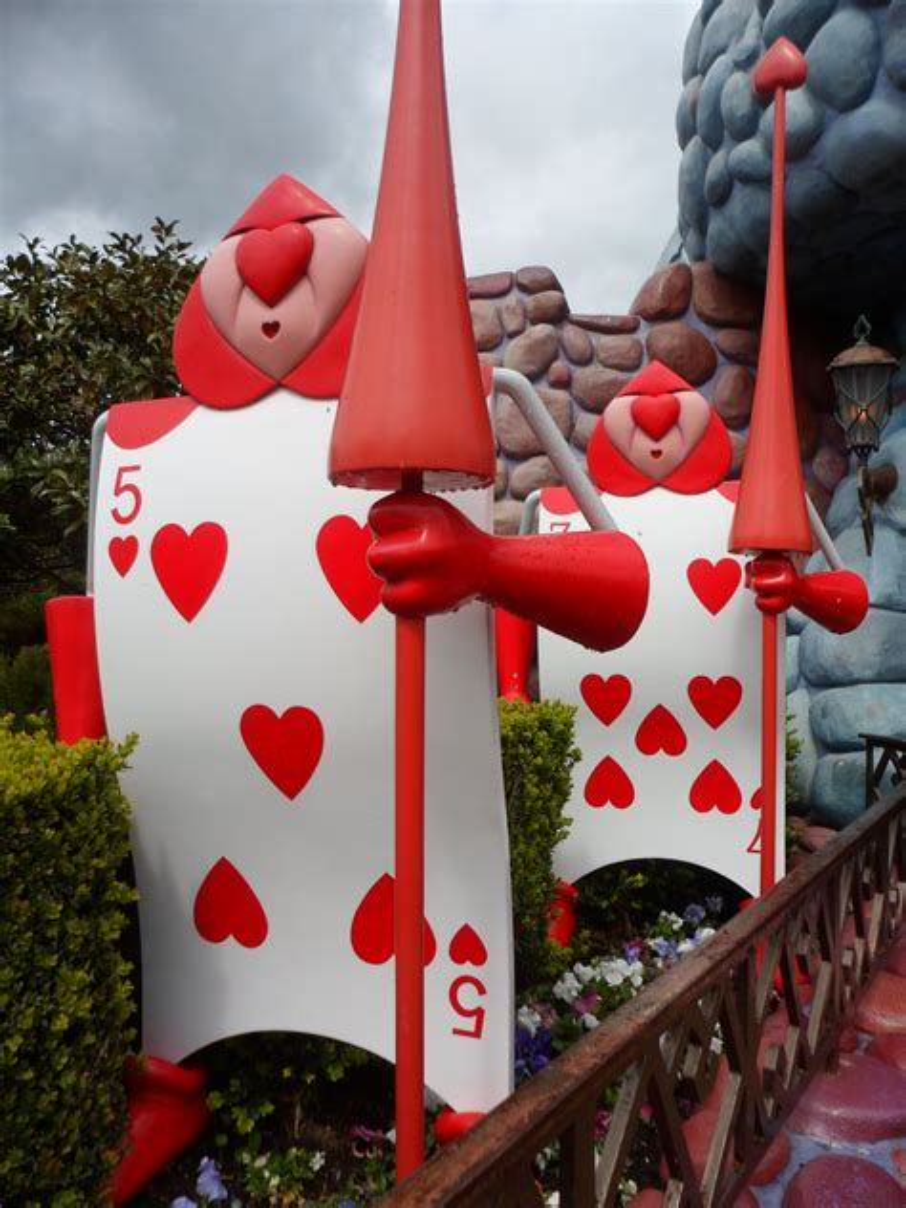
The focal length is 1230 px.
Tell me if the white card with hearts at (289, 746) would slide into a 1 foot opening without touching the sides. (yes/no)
no

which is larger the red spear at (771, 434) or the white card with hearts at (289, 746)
the red spear

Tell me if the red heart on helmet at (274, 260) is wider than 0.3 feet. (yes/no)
yes

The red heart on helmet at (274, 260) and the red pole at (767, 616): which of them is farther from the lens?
the red pole

